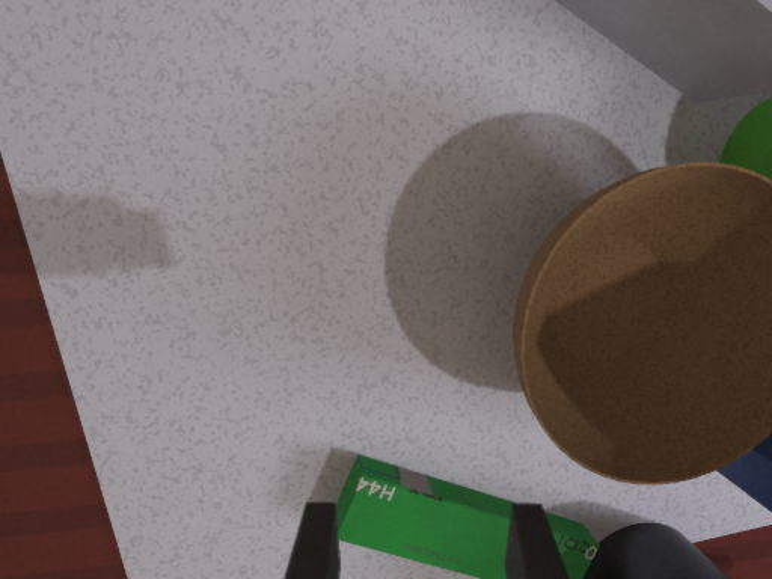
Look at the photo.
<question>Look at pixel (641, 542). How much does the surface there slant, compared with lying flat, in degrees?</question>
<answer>88</answer>
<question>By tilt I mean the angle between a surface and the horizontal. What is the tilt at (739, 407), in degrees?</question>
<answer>72</answer>
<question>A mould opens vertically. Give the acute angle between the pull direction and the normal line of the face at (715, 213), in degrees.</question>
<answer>58</answer>
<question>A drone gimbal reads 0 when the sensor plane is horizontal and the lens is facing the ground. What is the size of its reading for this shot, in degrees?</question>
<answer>15</answer>
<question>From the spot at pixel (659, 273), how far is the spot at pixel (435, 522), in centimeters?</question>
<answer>15.3</answer>
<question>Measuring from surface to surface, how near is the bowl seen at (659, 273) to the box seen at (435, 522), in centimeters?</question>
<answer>5.9</answer>
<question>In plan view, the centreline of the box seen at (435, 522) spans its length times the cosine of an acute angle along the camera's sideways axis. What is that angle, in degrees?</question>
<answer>23</answer>
